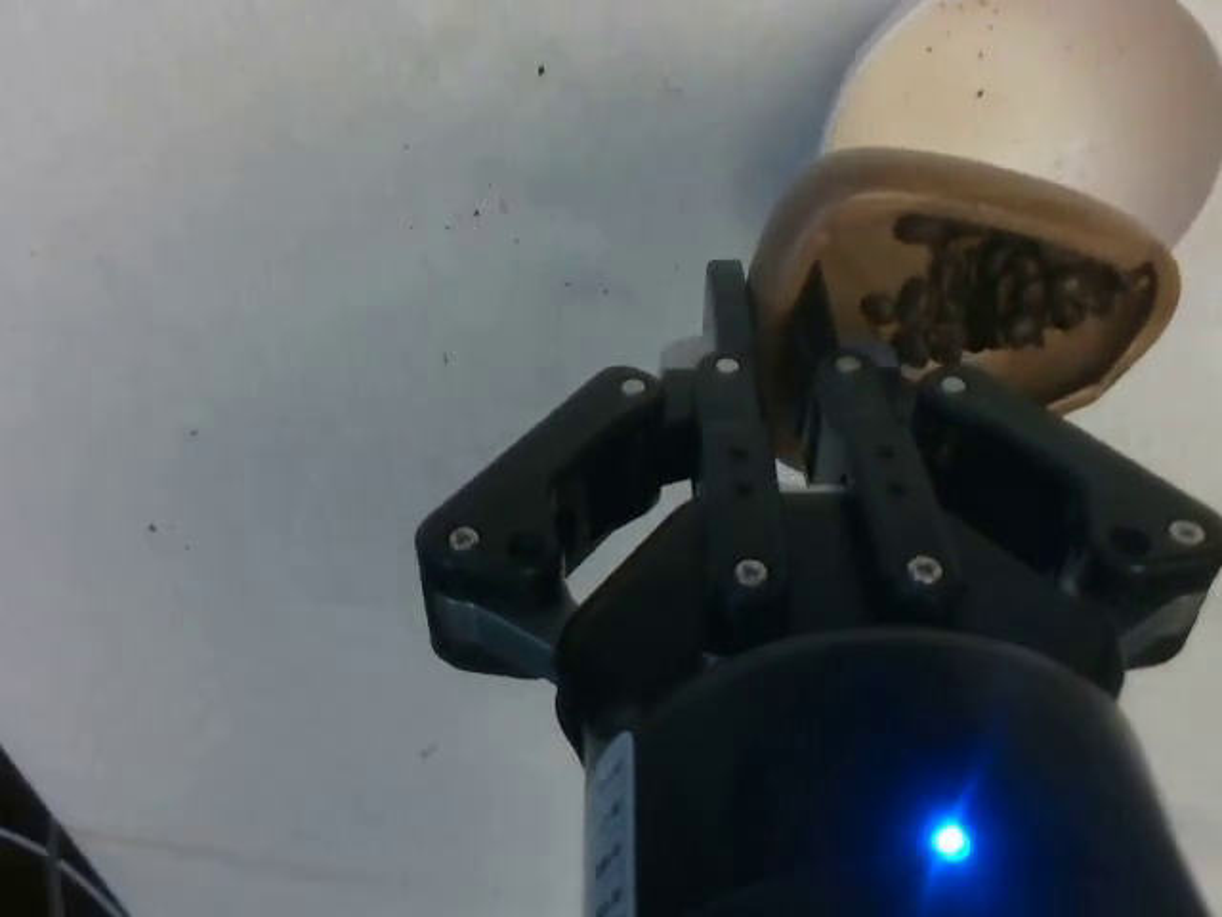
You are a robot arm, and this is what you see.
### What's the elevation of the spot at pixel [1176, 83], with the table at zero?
2.0 centimetres

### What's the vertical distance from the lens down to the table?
38.2 centimetres

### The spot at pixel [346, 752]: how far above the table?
0.0 centimetres

